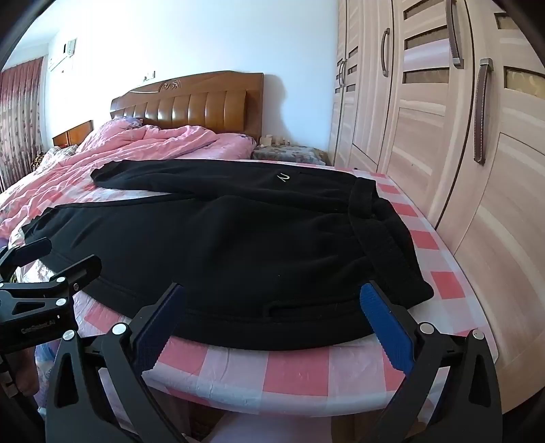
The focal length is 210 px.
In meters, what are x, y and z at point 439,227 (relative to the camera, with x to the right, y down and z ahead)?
(0.355, 0.002, 0.345)

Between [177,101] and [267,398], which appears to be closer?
[267,398]

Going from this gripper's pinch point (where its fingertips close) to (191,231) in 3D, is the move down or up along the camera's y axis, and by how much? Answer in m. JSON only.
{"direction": "up", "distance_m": 0.030}

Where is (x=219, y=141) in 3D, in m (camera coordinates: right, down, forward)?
(-0.377, -0.599, 1.365)

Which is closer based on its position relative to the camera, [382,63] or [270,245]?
[270,245]

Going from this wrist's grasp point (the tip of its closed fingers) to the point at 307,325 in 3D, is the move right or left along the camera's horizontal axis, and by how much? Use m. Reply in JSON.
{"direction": "right", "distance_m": 0.031}

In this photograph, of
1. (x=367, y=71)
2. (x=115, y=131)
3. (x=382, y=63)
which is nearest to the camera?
(x=382, y=63)

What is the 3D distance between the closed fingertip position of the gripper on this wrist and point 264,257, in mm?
125

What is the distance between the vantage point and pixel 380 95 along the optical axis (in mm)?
612

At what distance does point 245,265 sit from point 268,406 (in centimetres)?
15.8

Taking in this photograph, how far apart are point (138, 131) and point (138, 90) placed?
0.779 m

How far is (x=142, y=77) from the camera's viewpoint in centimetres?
148.3

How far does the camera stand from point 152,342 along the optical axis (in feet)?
0.214

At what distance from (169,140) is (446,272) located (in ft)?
5.301

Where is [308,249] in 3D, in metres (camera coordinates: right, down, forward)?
(0.044, 0.029, 0.261)

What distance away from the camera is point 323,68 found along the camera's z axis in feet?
4.520

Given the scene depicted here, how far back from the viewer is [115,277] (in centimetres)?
21.2

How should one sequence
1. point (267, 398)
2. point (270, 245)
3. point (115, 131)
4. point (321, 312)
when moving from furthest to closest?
point (115, 131) > point (270, 245) > point (321, 312) > point (267, 398)

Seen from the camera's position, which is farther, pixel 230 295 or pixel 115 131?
pixel 115 131

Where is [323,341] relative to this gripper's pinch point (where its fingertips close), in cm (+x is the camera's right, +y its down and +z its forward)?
(4.5, 6.9, 4.0)

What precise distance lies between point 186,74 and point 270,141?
1.100 m

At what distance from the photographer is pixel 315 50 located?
1.290m

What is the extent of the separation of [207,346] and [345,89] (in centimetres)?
147.8

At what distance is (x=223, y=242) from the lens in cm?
27.1

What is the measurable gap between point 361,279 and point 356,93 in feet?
3.512

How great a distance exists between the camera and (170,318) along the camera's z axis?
8.3 centimetres

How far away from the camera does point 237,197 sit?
352 millimetres
